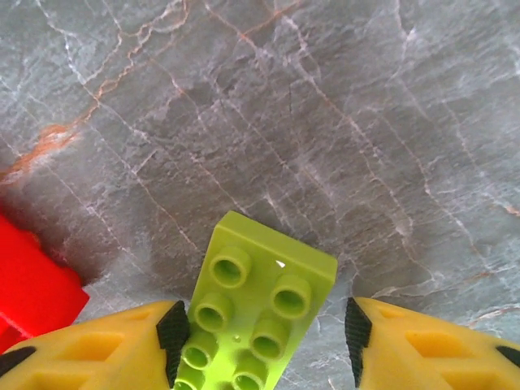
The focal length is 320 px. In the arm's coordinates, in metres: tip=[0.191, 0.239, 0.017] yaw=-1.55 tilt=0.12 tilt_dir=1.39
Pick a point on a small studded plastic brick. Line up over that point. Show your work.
Small studded plastic brick: at (264, 283)
Spot straight below the gripper: (264, 311)
Error right in the image ≈ 0.001 m
Error up in the image ≈ 0.015 m
Image right, in the arm's axes = (cos(yaw), sin(yaw)) = (cos(-1.55), sin(-1.55)) = (0.021, -1.000)
Image up, in the arm's axes = (-sin(yaw), cos(yaw)) = (1.000, 0.021)
Move = error right × image right + error up × image up = 0.001 × (0.021, -1.000) + 0.015 × (1.000, 0.021) = (0.015, -0.001) m
New position = tip + move = (0.191, 0.239) + (0.015, -0.001) = (0.206, 0.238) m
Distance to move = √(0.015² + (-0.001)²) = 0.015 m
Already lined up (within 0.02 m)? 0.015 < 0.02, so yes
